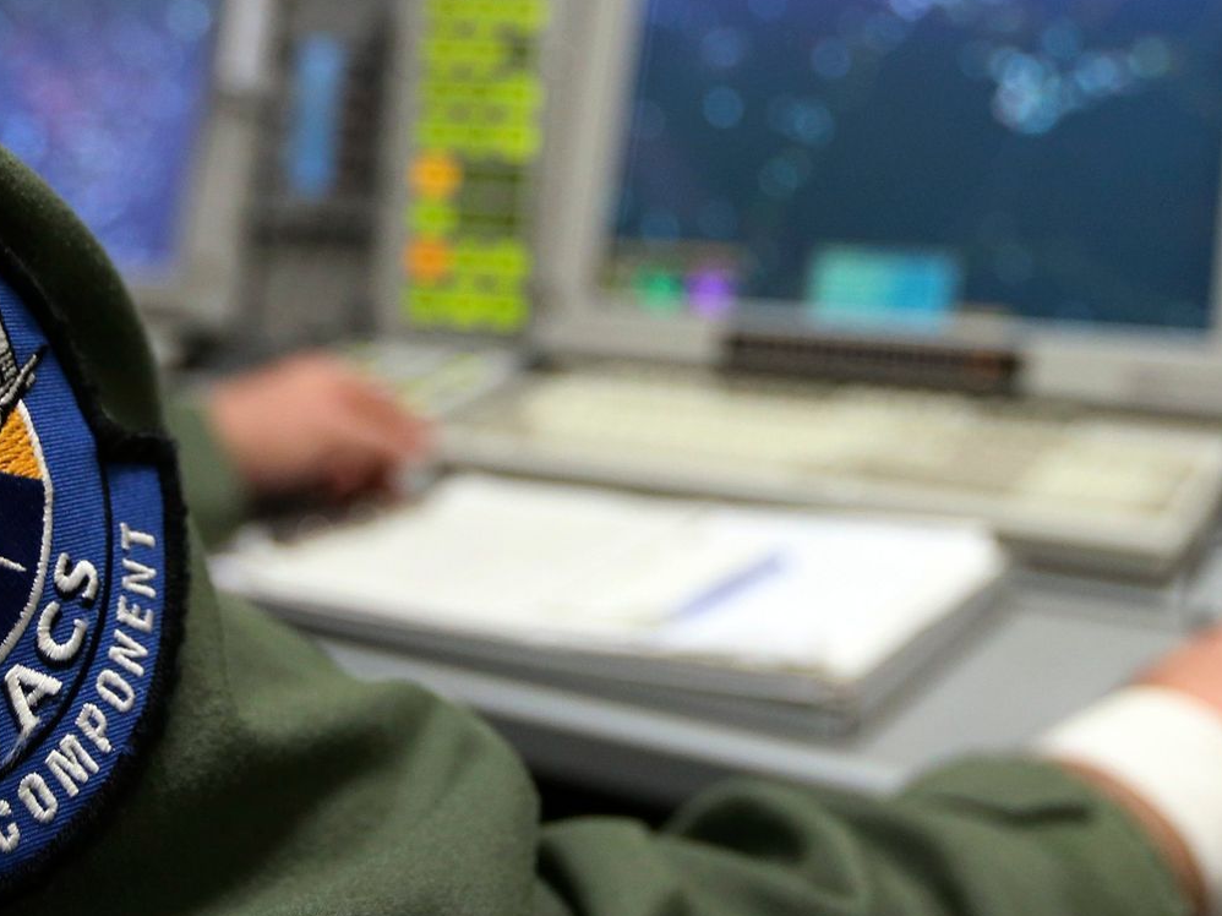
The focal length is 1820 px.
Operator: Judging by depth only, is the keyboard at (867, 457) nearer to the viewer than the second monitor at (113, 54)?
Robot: yes
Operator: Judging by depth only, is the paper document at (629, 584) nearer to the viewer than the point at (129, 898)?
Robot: no
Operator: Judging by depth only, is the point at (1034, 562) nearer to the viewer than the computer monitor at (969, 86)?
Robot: yes
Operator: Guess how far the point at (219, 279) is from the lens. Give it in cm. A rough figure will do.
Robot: 135 centimetres
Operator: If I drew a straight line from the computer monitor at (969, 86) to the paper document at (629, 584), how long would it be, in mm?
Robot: 434 millimetres
